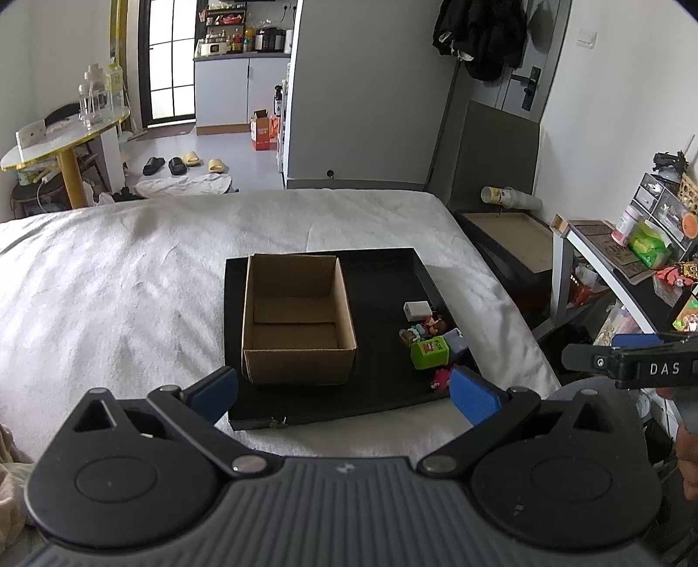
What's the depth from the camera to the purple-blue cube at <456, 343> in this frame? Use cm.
51.3 cm
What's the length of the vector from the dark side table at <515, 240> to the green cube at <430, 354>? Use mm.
617 mm
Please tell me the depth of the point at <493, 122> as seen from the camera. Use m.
0.924 m
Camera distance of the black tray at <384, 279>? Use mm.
651 mm
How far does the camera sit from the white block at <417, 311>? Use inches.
22.8 in
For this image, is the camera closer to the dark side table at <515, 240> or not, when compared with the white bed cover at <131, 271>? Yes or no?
no
